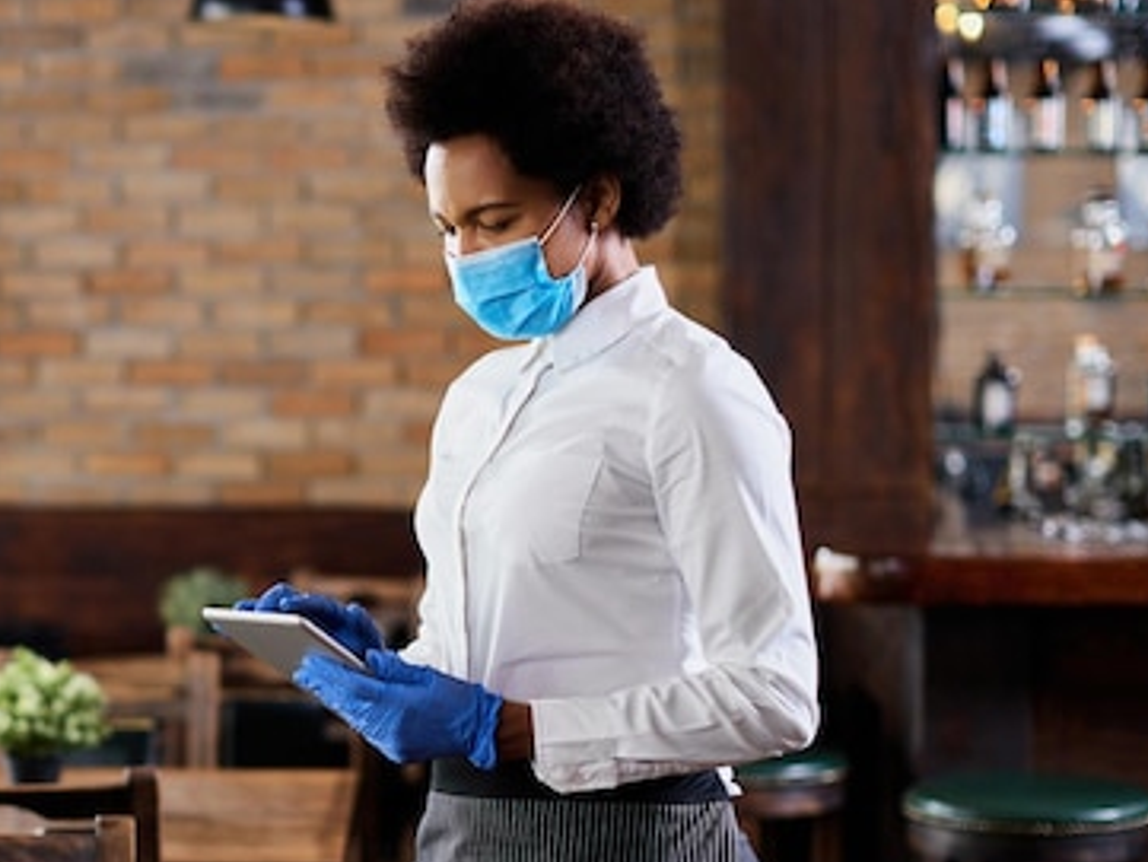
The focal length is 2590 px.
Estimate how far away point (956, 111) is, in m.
6.359
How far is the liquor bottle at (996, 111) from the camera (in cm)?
632.0
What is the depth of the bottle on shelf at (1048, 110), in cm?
635.0
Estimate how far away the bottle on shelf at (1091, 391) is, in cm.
664.8
